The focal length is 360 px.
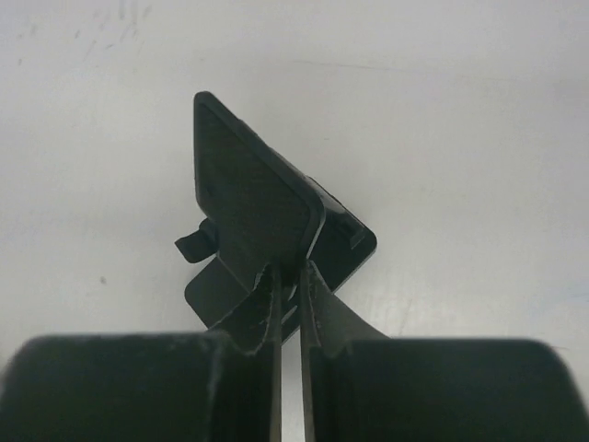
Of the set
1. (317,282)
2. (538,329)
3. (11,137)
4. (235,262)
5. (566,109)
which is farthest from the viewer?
(11,137)

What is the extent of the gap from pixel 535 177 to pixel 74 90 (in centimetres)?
33.4

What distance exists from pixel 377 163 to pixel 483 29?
0.126 metres

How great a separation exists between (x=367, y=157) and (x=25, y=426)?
23.6 centimetres

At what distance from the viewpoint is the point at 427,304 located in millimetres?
228

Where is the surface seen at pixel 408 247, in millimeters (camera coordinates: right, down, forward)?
(73, 14, 234)

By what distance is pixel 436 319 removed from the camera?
22.6cm

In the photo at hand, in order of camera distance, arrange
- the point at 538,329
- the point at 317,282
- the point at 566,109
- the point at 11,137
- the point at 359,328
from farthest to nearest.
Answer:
the point at 11,137 → the point at 566,109 → the point at 538,329 → the point at 317,282 → the point at 359,328

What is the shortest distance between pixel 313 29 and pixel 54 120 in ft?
0.665

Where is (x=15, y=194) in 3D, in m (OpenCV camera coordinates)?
(-0.202, -0.022, 0.256)

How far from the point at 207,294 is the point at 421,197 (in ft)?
0.503

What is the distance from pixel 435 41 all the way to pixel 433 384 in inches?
11.09

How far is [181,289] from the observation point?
0.781 feet

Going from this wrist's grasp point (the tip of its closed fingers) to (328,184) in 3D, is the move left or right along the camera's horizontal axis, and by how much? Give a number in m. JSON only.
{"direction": "right", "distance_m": 0.023}

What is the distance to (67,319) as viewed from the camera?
240 mm

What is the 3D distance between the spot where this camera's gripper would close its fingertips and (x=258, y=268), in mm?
15

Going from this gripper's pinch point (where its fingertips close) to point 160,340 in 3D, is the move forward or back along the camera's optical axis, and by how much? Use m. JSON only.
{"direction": "back", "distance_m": 0.115}

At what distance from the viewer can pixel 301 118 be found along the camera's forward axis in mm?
252

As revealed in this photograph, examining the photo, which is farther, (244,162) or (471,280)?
(471,280)

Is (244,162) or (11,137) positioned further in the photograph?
(11,137)

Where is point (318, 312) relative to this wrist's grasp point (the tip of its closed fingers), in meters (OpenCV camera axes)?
(0.007, 0.004, -0.059)

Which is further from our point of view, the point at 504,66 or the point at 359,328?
the point at 504,66

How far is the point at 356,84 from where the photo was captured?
0.254 meters

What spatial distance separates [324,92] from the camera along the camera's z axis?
10.00 inches

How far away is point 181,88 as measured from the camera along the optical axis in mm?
261

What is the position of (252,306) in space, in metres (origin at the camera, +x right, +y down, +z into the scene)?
(-0.011, 0.021, 0.096)

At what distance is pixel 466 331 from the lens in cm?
22.4
